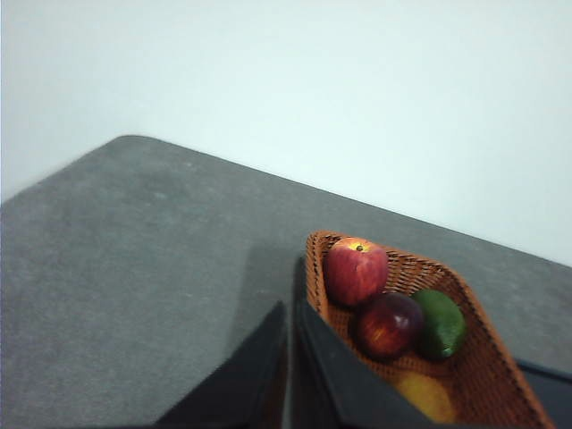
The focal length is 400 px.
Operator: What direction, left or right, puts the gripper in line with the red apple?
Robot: Right
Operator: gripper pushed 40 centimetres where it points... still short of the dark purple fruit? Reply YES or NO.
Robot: NO
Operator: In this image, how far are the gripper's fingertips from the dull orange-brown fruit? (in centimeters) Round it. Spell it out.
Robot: Twenty-three centimetres
